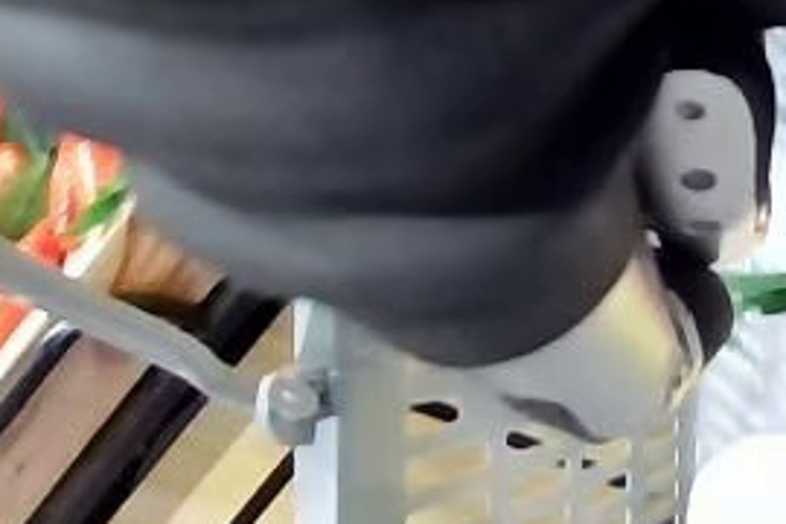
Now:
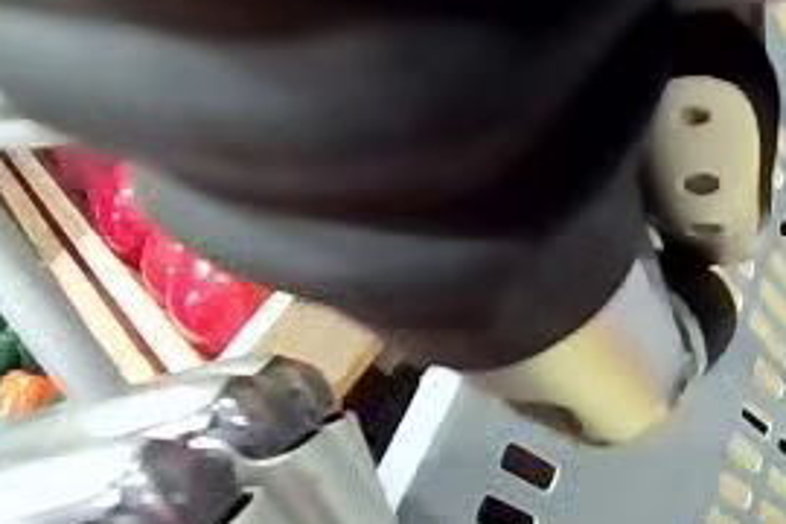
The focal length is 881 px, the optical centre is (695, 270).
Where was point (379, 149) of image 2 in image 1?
on the gripper
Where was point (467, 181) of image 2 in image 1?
on the gripper
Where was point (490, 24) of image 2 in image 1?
on the gripper
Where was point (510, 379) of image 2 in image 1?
on the gripper
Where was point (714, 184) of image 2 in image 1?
on the gripper
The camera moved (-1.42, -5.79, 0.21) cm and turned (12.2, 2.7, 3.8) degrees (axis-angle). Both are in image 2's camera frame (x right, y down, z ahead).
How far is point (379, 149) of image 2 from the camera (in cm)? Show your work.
In image 1: it moves with the camera, so can't triangulate
Depth by eye ≈ 6.0 cm
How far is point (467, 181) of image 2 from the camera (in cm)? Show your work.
In image 1: it moves with the camera, so can't triangulate
Depth by eye ≈ 6.5 cm
